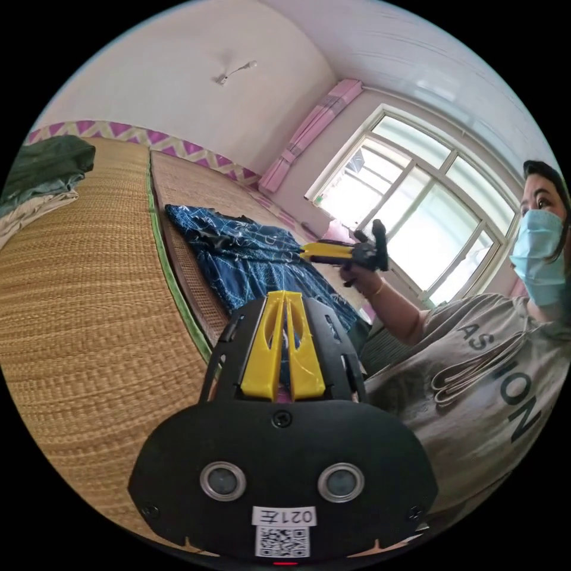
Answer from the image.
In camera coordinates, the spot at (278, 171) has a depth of 7 feet.
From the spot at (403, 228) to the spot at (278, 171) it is 6 feet.
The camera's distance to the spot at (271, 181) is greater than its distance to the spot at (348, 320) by 5 feet.
